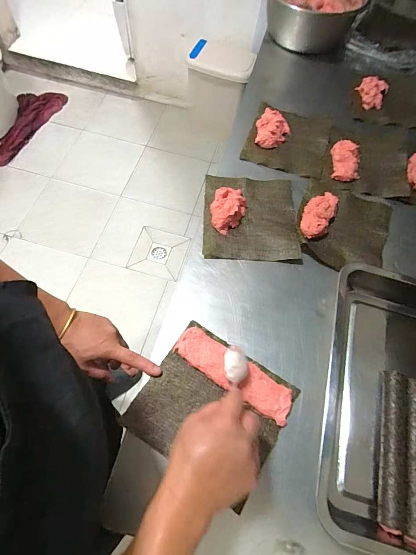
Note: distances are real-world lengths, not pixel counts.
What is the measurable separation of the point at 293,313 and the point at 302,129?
0.48 meters

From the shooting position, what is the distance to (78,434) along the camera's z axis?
253mm

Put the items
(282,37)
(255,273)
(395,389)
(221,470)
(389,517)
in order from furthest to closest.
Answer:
(282,37)
(255,273)
(395,389)
(389,517)
(221,470)

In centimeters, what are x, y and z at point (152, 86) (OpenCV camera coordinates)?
(-34.5, -117.5, 190.9)

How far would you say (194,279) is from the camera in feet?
1.84

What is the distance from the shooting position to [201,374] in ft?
1.60

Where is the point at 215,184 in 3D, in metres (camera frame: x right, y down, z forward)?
(0.015, -0.198, 0.658)

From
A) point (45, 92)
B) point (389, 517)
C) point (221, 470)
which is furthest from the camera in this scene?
point (45, 92)

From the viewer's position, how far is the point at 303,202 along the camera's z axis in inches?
25.58

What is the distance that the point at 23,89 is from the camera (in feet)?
6.21

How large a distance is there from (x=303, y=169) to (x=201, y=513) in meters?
0.65

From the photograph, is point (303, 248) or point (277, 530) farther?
point (303, 248)

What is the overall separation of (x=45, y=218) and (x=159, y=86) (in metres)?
1.06

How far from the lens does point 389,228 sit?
64.3 cm

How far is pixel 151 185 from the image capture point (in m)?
1.74

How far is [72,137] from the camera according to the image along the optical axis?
182.5 cm

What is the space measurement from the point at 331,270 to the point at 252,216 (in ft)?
0.60

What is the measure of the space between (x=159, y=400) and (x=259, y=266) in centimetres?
29.1

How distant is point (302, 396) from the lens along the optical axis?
1.591 ft

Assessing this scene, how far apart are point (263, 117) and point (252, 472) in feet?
2.35

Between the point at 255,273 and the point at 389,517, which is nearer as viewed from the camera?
the point at 389,517

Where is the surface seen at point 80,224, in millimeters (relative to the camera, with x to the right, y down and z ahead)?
(-633, -263, 1544)

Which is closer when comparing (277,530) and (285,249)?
(277,530)
